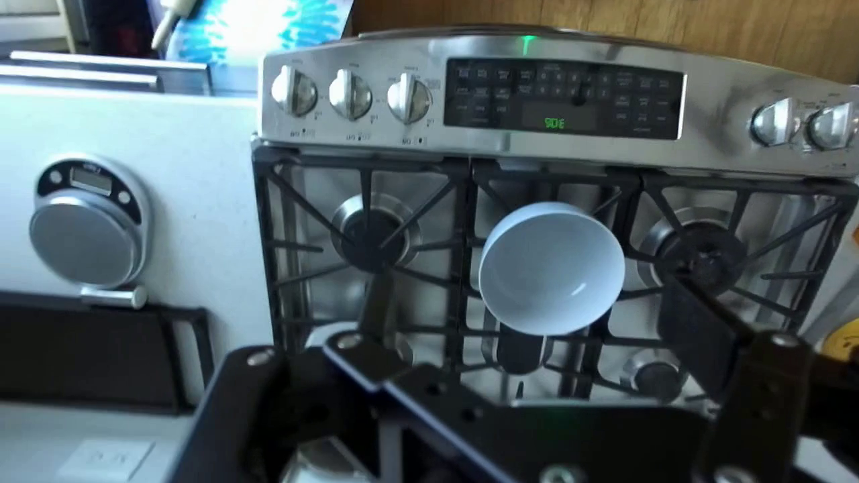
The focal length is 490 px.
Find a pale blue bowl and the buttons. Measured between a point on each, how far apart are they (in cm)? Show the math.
Pale blue bowl: pixel (552, 272), depth ≈ 60.8 cm
Buttons: pixel (624, 100), depth ≈ 57.8 cm
Difference across the image ≈ 21.7 cm
Depth difference = 60.8 - 57.8 = 3.0 cm
Distance = sqrt(difference across the image^2 + depth difference^2) = sqrt(21.7^2 + 3.0^2) = 21.9 cm
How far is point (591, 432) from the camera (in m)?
0.090
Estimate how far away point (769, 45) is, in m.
1.276
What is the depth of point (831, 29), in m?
1.256
